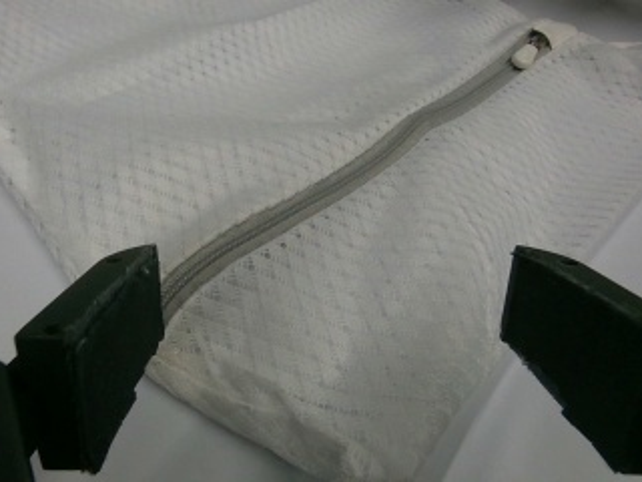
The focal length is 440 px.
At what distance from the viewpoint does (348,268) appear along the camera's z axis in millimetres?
156

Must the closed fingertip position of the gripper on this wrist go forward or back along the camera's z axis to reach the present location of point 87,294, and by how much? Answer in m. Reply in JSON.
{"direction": "back", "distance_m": 0.043}

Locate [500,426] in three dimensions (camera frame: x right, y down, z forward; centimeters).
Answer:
(5.4, 5.6, 13.3)

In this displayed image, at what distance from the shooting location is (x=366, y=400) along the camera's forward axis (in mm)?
131

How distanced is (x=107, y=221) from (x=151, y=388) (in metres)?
0.07

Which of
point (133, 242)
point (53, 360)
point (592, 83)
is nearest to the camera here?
point (53, 360)

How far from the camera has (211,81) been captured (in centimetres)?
21.2

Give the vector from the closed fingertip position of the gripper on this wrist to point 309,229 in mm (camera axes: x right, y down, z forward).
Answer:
(-7, -12, 50)

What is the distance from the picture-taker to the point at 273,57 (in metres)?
0.23

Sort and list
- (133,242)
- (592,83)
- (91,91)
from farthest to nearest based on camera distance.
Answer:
(592,83)
(91,91)
(133,242)

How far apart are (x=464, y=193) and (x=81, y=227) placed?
14.9 cm

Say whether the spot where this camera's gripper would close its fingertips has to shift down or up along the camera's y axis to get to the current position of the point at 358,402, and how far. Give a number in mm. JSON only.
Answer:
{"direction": "down", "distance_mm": 41}

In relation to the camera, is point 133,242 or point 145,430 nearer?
point 145,430

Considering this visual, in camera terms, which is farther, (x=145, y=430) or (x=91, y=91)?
(x=91, y=91)

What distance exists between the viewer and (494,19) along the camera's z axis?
276 millimetres

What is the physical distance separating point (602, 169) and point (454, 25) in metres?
0.12

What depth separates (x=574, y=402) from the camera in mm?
80

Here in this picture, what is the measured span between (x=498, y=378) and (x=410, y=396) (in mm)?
31

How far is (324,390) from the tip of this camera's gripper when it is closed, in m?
0.04

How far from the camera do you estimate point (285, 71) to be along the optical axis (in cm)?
22.3

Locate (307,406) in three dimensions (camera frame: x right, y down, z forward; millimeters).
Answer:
(-4, 48, 127)

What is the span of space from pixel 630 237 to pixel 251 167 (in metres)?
0.16

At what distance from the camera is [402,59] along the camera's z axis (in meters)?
0.24

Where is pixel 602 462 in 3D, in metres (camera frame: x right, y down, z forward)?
(0.082, 0.065, 0.132)

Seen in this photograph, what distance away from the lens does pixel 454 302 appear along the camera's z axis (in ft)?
0.50

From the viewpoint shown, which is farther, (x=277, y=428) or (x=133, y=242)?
(x=133, y=242)
